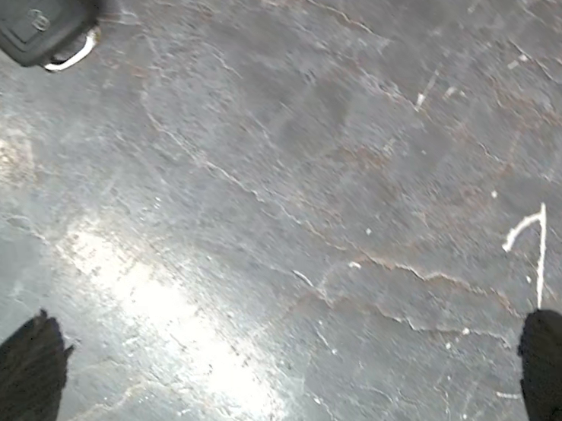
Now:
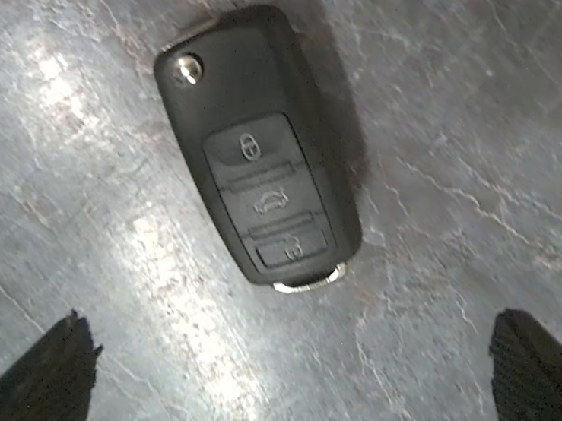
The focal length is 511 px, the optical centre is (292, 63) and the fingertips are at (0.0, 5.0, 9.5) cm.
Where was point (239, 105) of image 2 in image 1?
out of view
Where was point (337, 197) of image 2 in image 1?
out of view
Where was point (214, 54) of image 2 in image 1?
out of view
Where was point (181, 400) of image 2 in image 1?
[19, 209]
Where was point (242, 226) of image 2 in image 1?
out of view
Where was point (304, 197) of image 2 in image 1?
out of view
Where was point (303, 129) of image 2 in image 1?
out of view
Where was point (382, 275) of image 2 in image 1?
[147, 49]
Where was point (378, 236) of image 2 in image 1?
[131, 17]
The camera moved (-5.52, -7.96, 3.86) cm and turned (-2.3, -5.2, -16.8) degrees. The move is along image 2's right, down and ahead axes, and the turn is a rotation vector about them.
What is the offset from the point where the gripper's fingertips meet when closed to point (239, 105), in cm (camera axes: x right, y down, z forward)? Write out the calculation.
Match in image 1: out of view, so can't triangulate
Depth by eye ≈ 11.2 cm
Right of the camera = (x − centre x) × depth ÷ focal length = (239 − 292) × 11.2 ÷ 511 = -1.2 cm
Down from the camera = (y − centre y) × depth ÷ focal length = (105 − 63) × 11.2 ÷ 511 = 0.9 cm
Offset = (right, down, depth) − fingertips = (-1.2, 0.9, 11.2) − (0.0, 5.0, 9.5) = (-1.2, -4.1, 1.7) cm
Is that point where the fingertips would close? no
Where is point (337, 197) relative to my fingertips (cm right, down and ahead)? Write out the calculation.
Match in image 1: out of view, so can't triangulate
Depth by eye ≈ 11.8 cm
Right of the camera ≈ 1.0 cm
Down from the camera ≈ 2.9 cm
Offset = (right, down, depth) − fingertips = (1.0, 2.9, 11.8) − (0.0, 5.0, 9.5) = (1.0, -2.1, 2.3) cm
Is that point where the fingertips would close? no
